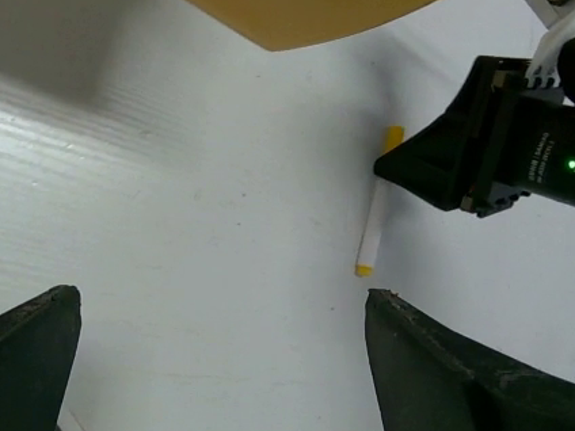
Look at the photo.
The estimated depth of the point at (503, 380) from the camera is 8.4 centimetres.
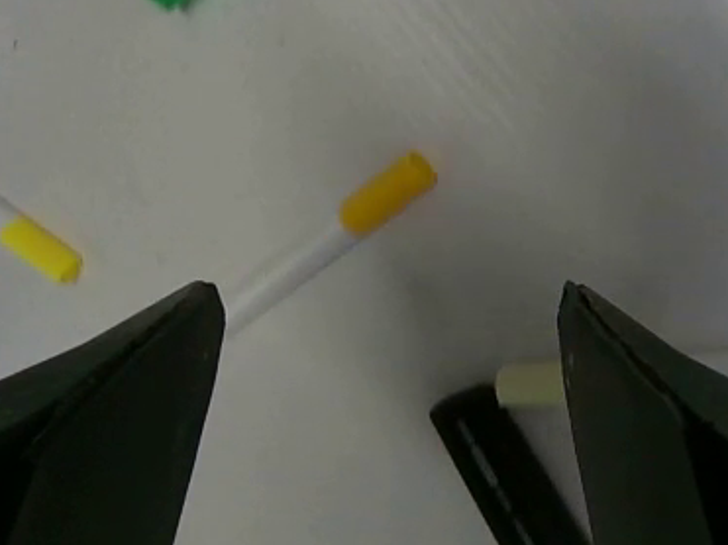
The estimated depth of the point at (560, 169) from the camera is 21.3 centimetres.
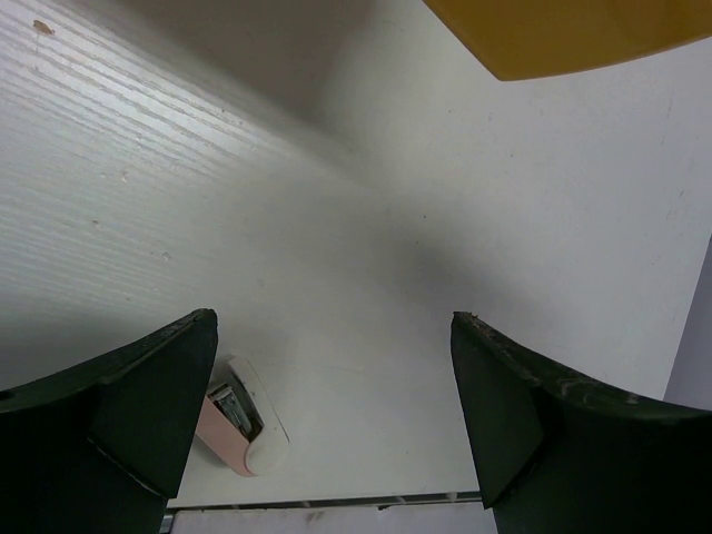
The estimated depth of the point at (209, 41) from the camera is 21.1 centimetres.
